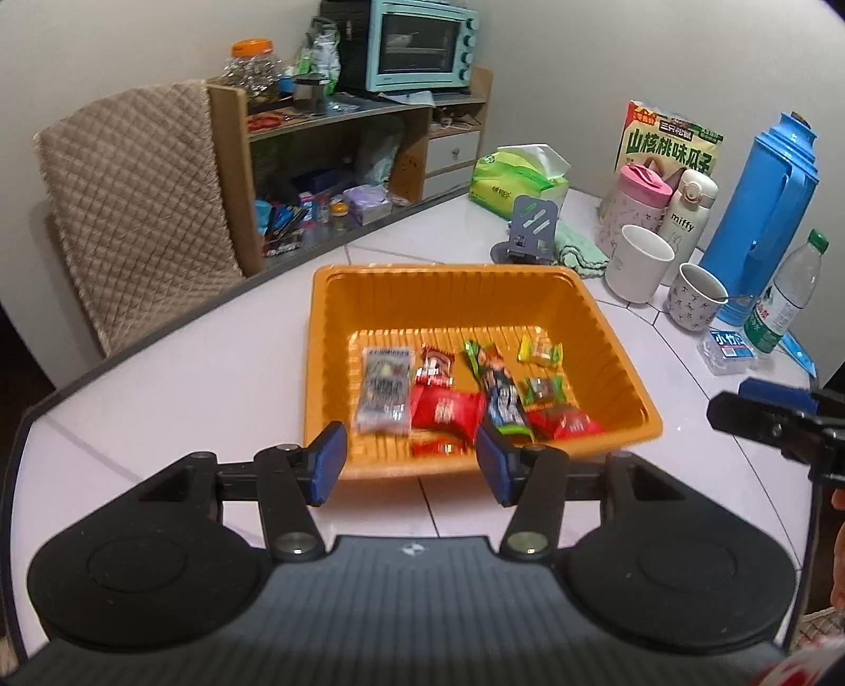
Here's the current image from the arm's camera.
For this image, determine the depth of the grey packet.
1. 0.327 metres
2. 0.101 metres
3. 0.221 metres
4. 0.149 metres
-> 1
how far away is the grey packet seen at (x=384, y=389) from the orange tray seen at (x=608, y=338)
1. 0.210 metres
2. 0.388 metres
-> 1
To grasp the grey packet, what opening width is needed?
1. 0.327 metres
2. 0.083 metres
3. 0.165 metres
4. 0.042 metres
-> 4
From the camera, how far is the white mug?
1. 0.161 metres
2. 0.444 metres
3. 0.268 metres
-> 2
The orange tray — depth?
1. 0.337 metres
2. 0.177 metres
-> 1
